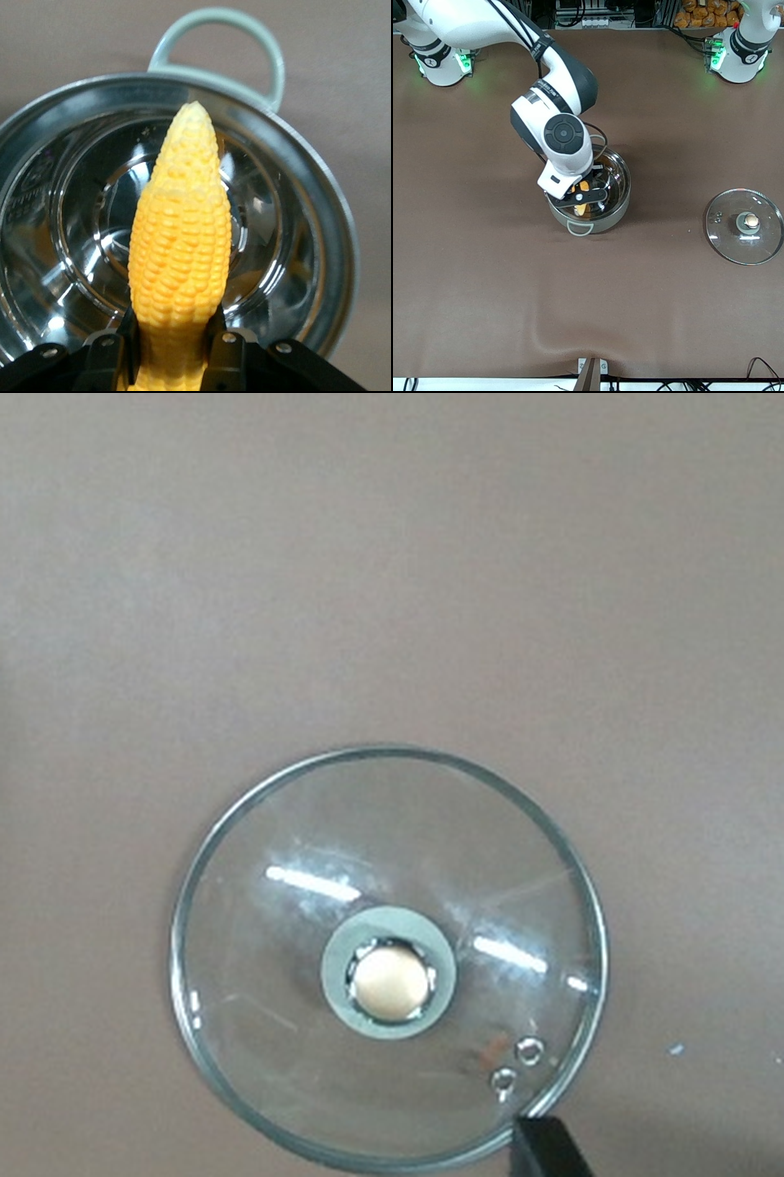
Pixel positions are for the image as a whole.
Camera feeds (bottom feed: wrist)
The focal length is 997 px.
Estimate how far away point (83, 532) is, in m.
0.56
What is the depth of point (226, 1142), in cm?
56.9
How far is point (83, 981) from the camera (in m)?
0.57
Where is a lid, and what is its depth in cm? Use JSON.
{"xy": [387, 955], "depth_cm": 49.9}
